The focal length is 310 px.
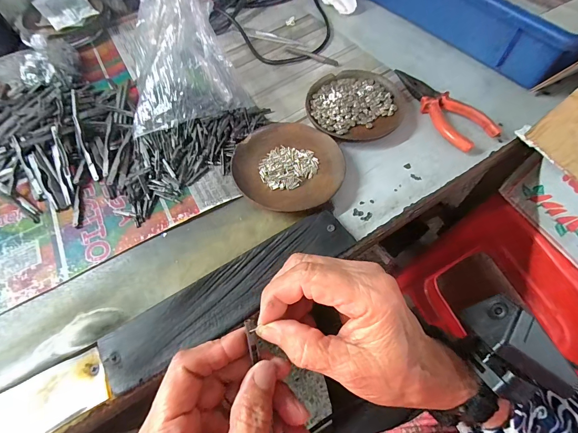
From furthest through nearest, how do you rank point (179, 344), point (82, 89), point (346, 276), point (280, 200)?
point (82, 89), point (280, 200), point (179, 344), point (346, 276)

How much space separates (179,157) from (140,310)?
16.4cm

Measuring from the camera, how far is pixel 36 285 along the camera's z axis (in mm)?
281

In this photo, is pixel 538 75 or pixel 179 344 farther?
pixel 538 75

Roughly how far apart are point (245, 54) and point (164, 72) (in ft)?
0.513

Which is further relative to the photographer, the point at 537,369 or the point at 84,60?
the point at 84,60

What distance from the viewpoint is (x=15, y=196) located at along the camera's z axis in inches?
12.98

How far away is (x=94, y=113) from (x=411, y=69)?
0.414 metres

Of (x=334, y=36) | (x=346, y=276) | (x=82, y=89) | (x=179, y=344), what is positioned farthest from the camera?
(x=334, y=36)

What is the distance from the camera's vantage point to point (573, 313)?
1.368ft

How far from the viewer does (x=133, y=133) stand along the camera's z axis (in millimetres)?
350

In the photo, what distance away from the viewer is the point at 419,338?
17.2cm

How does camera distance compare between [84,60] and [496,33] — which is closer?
[496,33]

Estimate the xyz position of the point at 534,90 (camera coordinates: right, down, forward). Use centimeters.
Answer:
(29.8, -15.4, 37.4)

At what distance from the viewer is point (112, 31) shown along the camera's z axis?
48.6 centimetres

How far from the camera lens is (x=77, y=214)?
31.8 cm

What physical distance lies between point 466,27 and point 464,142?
187 mm

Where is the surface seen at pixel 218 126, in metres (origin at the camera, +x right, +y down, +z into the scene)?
(-0.080, -0.103, 0.349)

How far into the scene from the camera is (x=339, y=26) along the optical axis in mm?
463

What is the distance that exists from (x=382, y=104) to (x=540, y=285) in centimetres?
35.7

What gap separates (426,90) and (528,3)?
0.276 metres

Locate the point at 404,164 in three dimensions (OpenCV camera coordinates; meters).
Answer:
(0.126, -0.057, 0.335)

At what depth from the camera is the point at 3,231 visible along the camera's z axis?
0.313 meters
